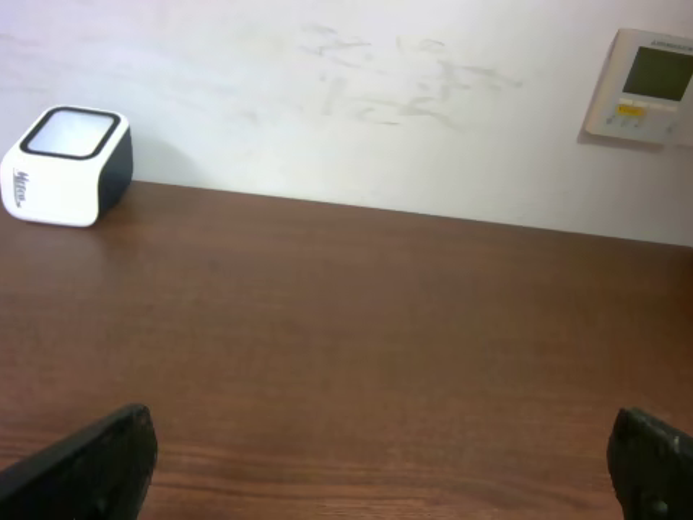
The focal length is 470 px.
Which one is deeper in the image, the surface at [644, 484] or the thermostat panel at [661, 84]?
The thermostat panel at [661, 84] lies farther out.

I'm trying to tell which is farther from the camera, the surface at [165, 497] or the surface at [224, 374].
The surface at [224, 374] is farther.

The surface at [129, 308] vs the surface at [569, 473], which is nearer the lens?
The surface at [569, 473] is nearer.

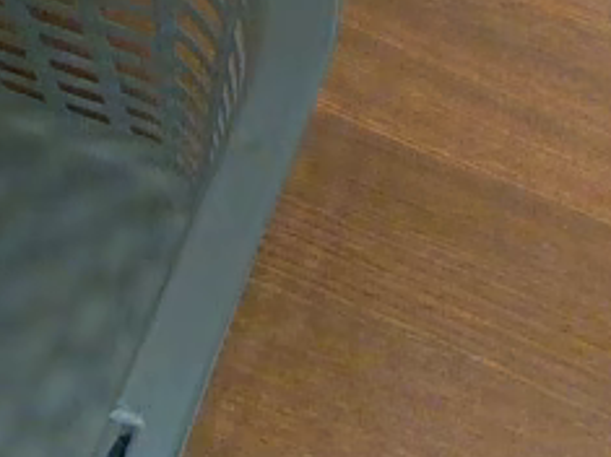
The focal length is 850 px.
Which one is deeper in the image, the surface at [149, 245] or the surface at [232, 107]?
The surface at [149, 245] lies farther out.

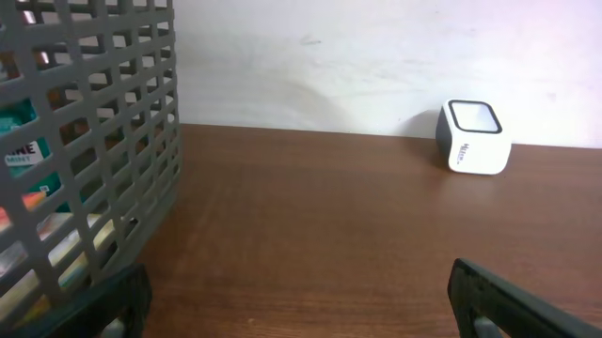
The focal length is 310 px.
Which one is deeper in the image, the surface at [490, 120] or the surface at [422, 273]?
The surface at [490, 120] lies farther out.

